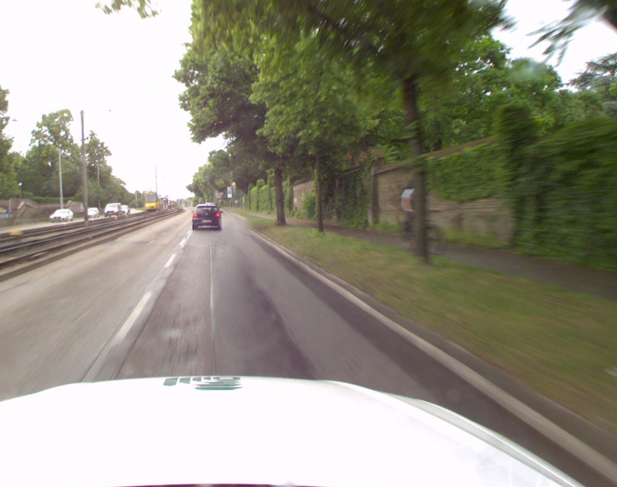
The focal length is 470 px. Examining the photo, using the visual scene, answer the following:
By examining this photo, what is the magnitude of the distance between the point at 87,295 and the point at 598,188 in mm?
9022

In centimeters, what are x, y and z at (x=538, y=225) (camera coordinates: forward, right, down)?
(1094, 441, -42)

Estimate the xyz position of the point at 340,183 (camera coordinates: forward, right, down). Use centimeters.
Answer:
(2408, 130, -298)

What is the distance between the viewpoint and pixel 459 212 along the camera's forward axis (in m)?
14.4

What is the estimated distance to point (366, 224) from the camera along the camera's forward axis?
20299 mm

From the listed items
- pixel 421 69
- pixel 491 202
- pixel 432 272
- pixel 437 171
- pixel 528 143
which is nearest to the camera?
pixel 432 272

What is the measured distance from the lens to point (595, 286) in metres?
7.77

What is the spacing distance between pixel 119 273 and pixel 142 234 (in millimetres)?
11877

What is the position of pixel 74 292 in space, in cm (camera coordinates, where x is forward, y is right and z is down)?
(726, -390, 85)

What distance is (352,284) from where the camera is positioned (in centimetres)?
802

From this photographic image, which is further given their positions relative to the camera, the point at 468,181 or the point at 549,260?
the point at 468,181

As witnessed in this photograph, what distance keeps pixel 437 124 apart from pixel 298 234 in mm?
23137

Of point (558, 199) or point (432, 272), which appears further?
point (558, 199)

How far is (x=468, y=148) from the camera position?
13.4m

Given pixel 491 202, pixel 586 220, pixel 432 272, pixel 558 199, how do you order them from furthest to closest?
pixel 491 202 → pixel 558 199 → pixel 586 220 → pixel 432 272

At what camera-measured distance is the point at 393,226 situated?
17.8 metres

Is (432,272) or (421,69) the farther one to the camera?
(421,69)

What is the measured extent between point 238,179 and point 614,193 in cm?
5341

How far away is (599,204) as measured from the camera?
9592mm

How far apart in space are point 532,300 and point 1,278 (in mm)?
8795

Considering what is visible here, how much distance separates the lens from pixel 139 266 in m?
10.6

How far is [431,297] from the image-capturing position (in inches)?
263

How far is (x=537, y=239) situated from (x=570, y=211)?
3.22 ft
